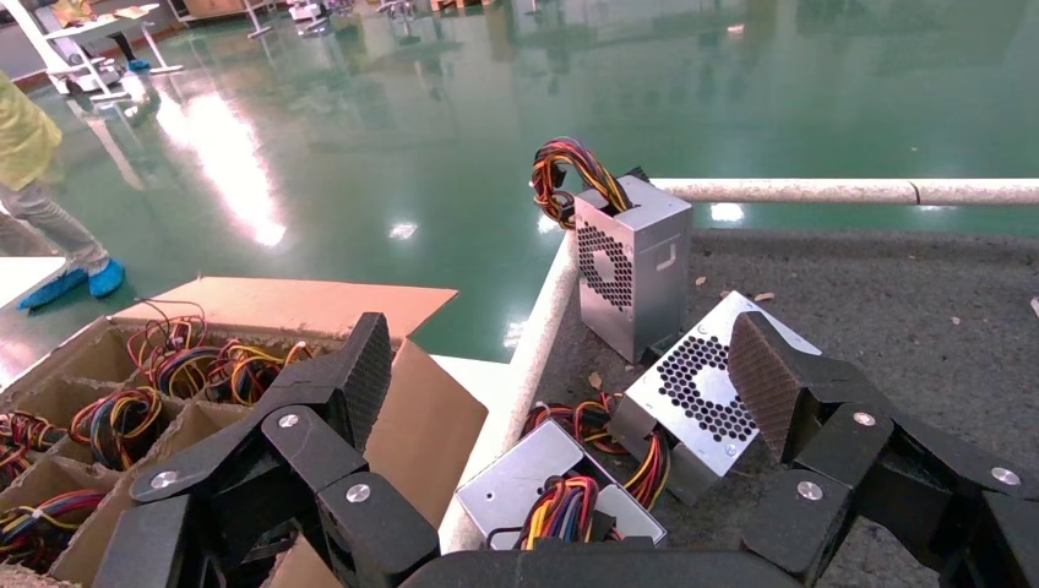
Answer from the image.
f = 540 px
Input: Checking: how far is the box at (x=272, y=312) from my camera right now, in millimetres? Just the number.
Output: 586
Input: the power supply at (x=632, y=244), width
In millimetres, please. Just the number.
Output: 103
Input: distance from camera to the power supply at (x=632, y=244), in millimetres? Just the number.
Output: 453
